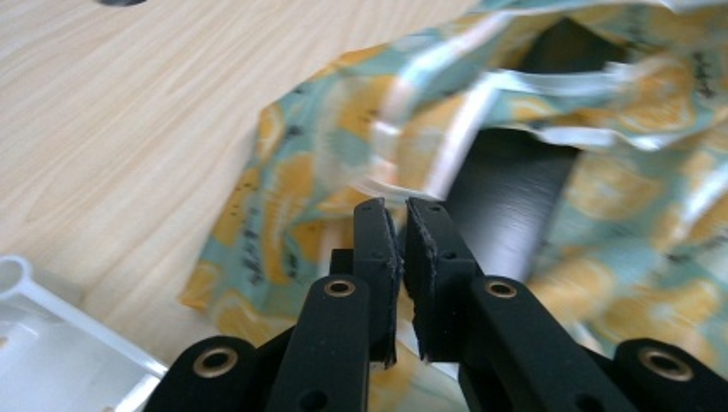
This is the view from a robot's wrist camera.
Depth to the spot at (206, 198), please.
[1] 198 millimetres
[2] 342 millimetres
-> 1
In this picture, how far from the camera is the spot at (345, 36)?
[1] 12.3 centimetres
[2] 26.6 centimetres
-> 2
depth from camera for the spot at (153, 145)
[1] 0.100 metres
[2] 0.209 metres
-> 2
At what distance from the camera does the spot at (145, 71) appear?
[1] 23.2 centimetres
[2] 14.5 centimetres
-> 1
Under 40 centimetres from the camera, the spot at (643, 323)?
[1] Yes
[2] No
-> 1
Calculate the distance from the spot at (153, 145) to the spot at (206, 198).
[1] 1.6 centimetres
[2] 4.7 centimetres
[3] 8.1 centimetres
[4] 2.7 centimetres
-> 2
